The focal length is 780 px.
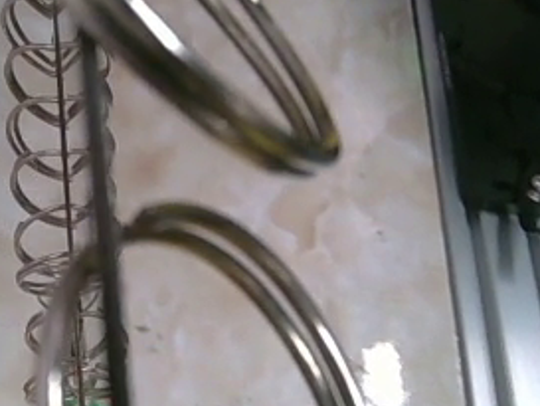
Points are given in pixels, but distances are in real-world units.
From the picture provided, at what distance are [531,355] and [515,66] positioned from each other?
15.1cm

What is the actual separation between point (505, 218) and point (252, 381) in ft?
0.539

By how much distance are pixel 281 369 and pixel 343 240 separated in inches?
3.01

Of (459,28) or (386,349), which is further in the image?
(459,28)

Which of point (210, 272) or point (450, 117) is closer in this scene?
point (210, 272)

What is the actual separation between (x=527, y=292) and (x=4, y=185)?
0.261m

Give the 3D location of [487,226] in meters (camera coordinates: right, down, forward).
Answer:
(0.109, 0.012, 0.417)

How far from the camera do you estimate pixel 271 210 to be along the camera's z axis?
39.6 centimetres

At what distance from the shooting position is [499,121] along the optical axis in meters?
0.440

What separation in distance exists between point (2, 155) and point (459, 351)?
0.786ft

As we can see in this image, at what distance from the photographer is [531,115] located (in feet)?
1.446

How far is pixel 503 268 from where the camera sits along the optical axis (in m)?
0.405

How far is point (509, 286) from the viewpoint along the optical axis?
0.400 metres

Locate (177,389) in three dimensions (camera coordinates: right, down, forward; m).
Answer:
(-0.041, 0.080, 0.336)

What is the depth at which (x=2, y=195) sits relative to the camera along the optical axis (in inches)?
14.50

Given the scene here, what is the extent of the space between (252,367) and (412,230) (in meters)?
0.113

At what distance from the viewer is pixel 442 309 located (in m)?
0.385

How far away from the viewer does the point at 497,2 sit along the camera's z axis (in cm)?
42.0

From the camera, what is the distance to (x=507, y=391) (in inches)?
14.54

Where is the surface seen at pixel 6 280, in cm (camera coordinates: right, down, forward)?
(-12.1, 3.6, 34.6)

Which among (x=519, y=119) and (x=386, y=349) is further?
(x=519, y=119)
